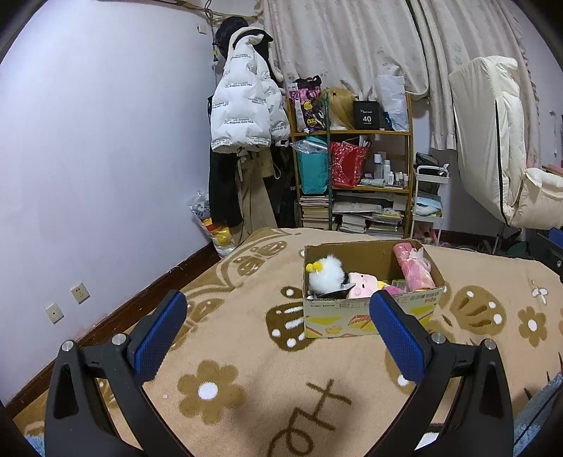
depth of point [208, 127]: 1.3 m
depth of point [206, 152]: 1.3 m
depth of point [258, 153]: 1.2 m
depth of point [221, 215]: 1.2 m
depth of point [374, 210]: 1.2 m
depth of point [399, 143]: 1.2 m
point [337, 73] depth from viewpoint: 1.1 m
